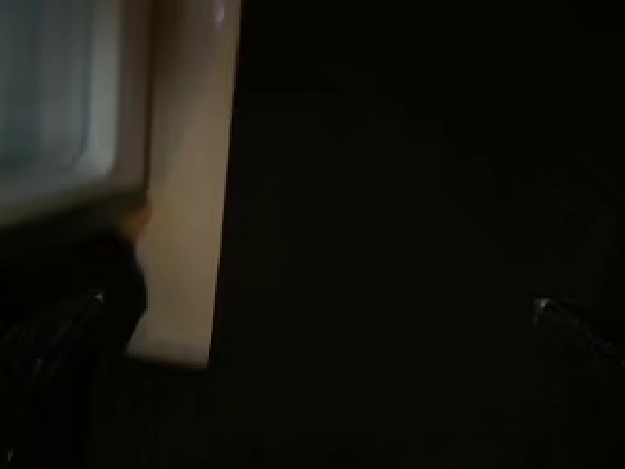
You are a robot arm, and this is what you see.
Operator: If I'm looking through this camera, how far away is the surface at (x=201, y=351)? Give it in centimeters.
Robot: 69.6 centimeters.
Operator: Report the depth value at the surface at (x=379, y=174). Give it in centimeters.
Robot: 63.7 centimeters.
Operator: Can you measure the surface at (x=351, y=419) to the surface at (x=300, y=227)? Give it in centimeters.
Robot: 15.6 centimeters.
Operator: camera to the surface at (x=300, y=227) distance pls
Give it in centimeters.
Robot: 65.8 centimeters.
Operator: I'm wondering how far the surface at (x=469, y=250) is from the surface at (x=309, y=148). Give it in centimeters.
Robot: 13.8 centimeters.
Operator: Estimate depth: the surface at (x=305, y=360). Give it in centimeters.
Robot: 67.8 centimeters.
